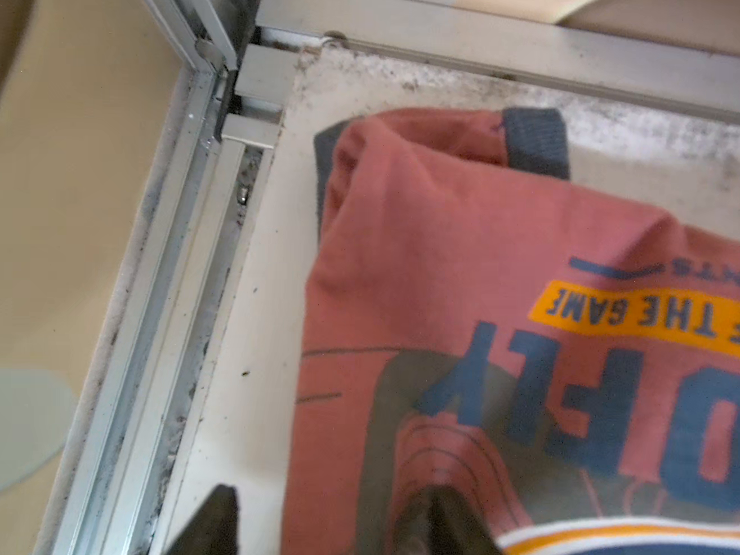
1. State the lateral offset of the cloth located at column 650, row 524 with respect to the gripper tips. Measure in inches. A rough figure will do. Write numbers in words.
three inches right
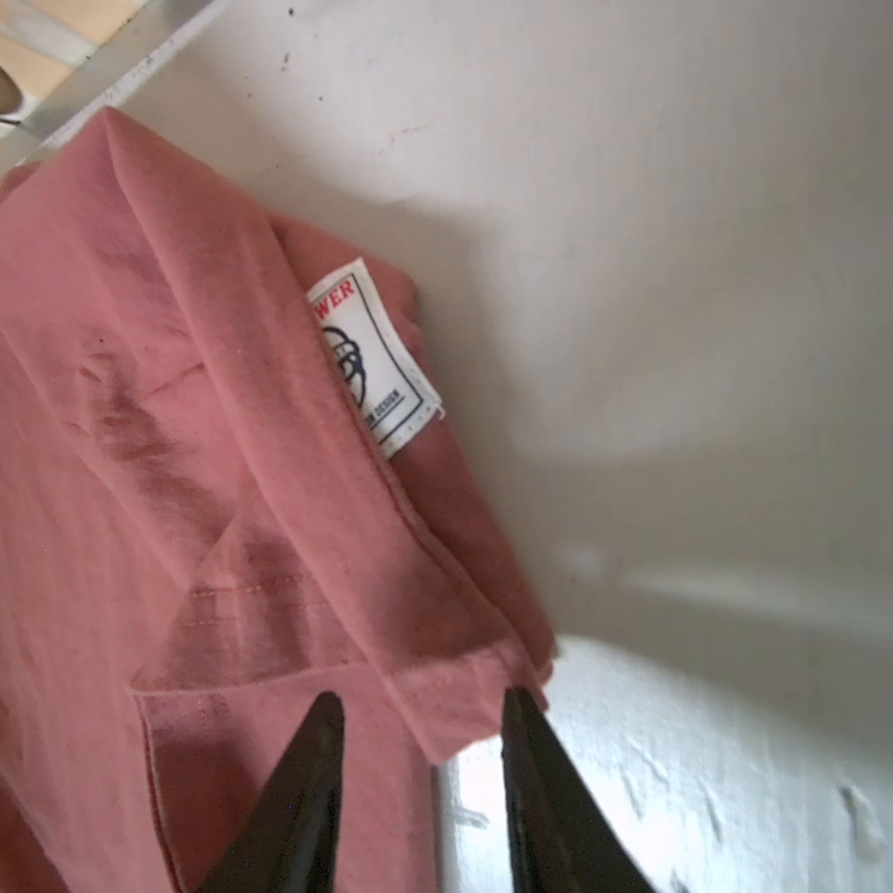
2. State the lateral offset of the red cloth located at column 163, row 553 with respect to the gripper tips. Measure in inches. A rough figure will do. Write numbers in words.
three inches left
